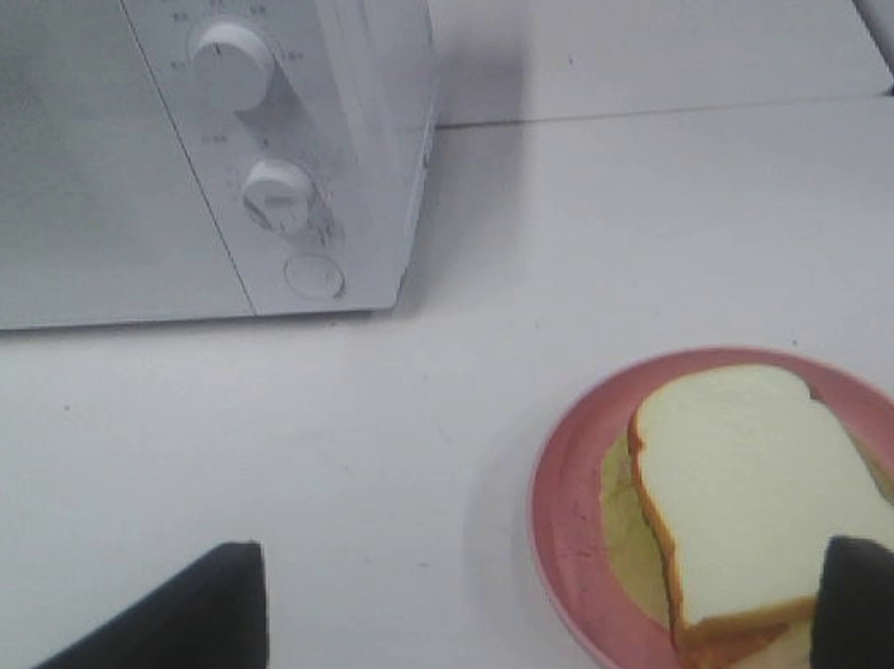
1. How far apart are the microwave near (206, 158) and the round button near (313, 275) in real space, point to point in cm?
9.2 cm
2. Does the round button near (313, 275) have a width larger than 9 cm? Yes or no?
No
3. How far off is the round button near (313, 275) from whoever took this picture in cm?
53.3 cm
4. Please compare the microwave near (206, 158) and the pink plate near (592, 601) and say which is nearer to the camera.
The pink plate
